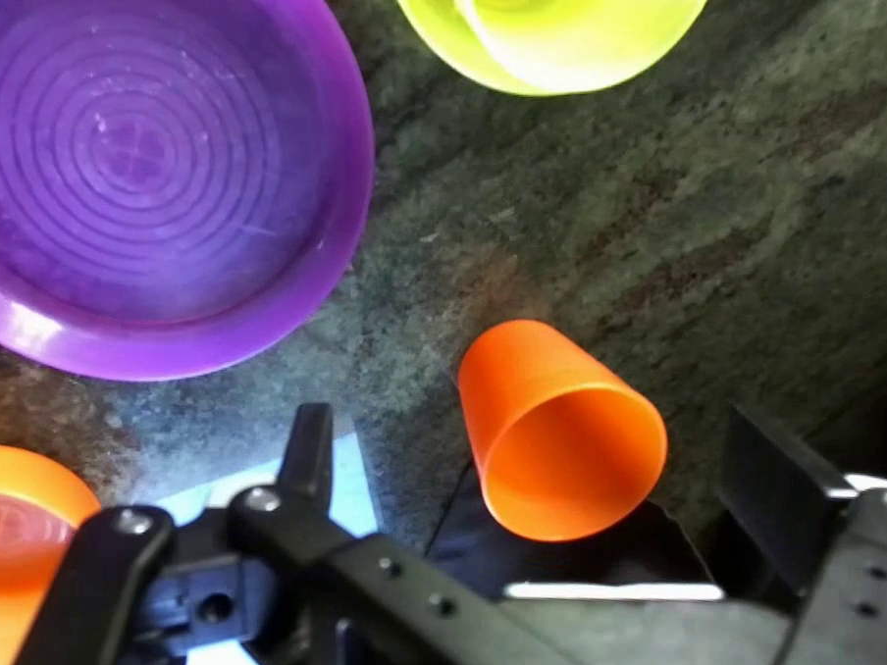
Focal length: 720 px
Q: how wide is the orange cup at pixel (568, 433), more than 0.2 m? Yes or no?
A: no
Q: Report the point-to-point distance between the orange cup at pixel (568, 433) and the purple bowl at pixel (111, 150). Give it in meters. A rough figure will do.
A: 0.23 m
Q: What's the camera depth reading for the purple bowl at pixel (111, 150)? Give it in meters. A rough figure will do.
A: 0.28 m
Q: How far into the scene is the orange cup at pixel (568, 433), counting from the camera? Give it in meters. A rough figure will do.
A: 0.34 m
